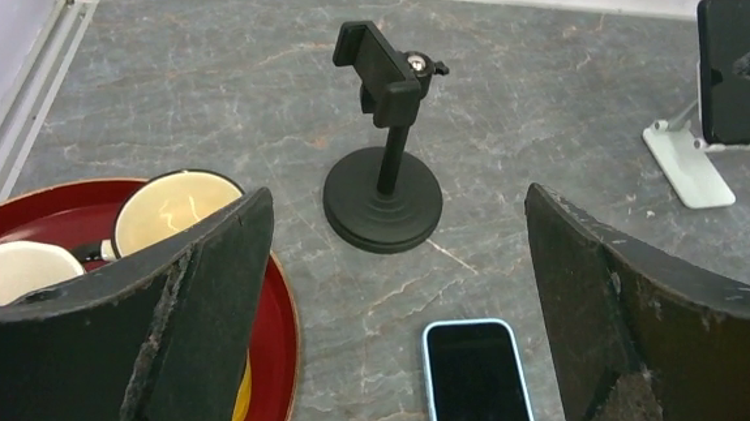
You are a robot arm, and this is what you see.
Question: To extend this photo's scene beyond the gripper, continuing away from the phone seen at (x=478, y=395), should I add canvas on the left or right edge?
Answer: Left

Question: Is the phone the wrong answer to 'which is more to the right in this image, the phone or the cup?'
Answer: No

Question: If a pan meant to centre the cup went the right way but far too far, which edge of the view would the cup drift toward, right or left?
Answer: Right

